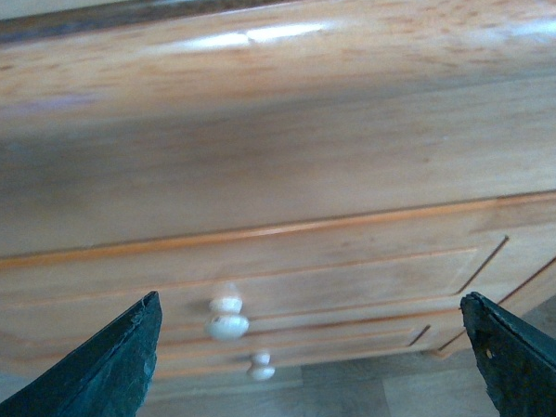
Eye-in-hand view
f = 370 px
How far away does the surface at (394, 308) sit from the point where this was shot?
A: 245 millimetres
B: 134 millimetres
A
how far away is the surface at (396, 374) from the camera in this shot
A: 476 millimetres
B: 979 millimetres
A
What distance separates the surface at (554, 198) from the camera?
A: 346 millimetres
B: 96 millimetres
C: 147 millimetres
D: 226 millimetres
C
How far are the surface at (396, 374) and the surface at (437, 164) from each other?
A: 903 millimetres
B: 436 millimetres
B
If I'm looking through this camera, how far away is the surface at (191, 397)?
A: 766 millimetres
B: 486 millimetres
B
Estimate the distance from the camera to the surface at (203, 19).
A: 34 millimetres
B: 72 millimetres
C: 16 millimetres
B
